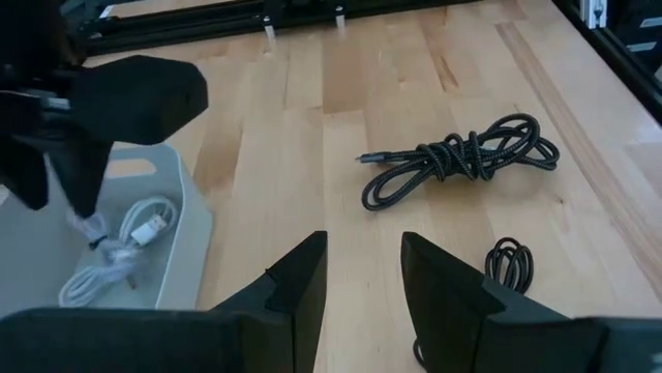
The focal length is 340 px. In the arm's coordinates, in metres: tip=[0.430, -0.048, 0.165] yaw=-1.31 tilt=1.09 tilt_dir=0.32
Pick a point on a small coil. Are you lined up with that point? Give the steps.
Small coil: pixel (512, 263)
Spot straight below the gripper: below the image
Error right in the image ~ 0.109 m
Error up in the image ~ 0.069 m
Image right, in the arm's axes = (cos(yaw), sin(yaw)) = (cos(-1.31), sin(-1.31)) = (0.258, -0.966)
Image up, in the arm's axes = (-sin(yaw), cos(yaw)) = (0.966, 0.258)
Move = error right * image right + error up * image up = 0.109 * (0.258, -0.966) + 0.069 * (0.966, 0.258) = (0.095, -0.087) m
Goal = tip + move = (0.430, -0.048) + (0.095, -0.087) = (0.525, -0.135) m
Length of the move = sqrt(0.095**2 + (-0.087)**2) = 0.129 m
Lined up (within 0.02 m)? 0.129 >= 0.02, so no
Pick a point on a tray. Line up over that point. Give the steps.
Tray: pixel (191, 208)
Spot straight below the gripper: below the image
Error right in the image ~ -0.141 m
Error up in the image ~ 0.114 m
Image right, in the arm's axes = (cos(yaw), sin(yaw)) = (cos(-1.31), sin(-1.31)) = (0.258, -0.966)
Image up, in the arm's axes = (-sin(yaw), cos(yaw)) = (0.966, 0.258)
Move = error right * image right + error up * image up = -0.141 * (0.258, -0.966) + 0.114 * (0.966, 0.258) = (0.074, 0.166) m
Goal = tip + move = (0.430, -0.048) + (0.074, 0.166) = (0.504, 0.118) m
Length of the move = sqrt(0.074**2 + 0.166**2) = 0.182 m
Lined up to begin with (within 0.02 m)? 0.182 >= 0.02, so no
